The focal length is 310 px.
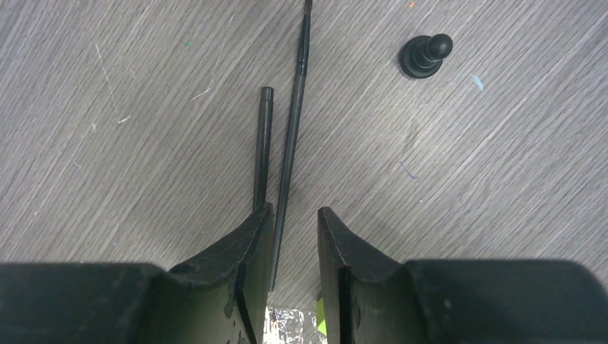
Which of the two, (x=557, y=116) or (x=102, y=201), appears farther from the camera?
(x=102, y=201)

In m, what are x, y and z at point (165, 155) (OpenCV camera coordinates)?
(-0.077, -0.012, 0.177)

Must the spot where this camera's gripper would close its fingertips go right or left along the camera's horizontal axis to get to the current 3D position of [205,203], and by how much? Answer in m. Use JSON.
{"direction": "left", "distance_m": 0.052}

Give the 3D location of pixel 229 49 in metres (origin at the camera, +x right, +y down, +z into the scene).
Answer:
(-0.038, -0.068, 0.166)

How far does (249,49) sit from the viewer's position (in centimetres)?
16.6

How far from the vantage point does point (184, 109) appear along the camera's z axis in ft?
0.566

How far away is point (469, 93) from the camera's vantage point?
164mm

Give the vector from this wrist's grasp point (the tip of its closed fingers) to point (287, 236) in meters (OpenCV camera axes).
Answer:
(-0.004, 0.017, 0.032)

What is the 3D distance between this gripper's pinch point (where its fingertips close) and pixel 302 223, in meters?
0.033

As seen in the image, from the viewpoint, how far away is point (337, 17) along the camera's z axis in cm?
16.1

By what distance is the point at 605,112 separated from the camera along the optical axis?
0.531ft

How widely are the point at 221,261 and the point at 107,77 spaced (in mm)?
148

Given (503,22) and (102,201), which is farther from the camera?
(102,201)

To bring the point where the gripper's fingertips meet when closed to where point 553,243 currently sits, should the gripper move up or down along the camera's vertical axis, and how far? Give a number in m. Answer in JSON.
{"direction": "down", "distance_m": 0.020}

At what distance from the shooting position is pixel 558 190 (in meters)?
0.170

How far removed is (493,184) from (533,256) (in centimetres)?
5.0

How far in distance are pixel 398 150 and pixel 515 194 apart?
2.78 inches

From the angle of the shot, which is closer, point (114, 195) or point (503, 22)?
point (503, 22)

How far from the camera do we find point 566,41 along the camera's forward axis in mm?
157

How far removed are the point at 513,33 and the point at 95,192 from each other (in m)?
0.248

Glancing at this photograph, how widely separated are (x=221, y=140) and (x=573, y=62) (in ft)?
0.626

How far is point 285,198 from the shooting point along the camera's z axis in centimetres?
17.6

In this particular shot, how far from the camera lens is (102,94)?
0.174m

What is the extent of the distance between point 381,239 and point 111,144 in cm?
16.5

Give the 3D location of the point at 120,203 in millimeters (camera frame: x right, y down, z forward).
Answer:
(-107, 17, 184)
